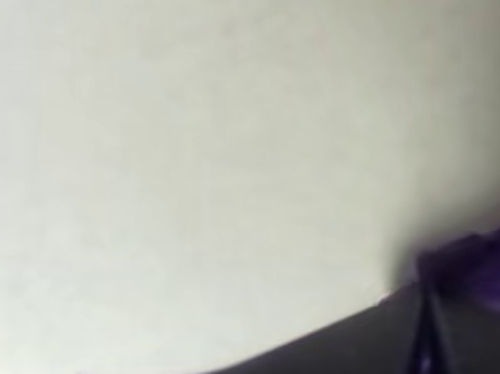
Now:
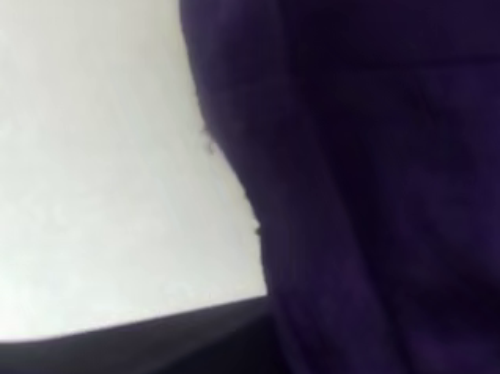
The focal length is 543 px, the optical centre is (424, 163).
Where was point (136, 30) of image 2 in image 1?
[316, 309]
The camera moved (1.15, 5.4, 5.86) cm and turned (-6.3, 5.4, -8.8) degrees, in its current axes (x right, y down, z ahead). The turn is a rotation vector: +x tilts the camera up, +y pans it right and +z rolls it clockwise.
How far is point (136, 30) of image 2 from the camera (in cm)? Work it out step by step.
In image 1: (316, 309)
Lens distortion: too large to triangulate
Estimated depth ≈ 11.4 cm
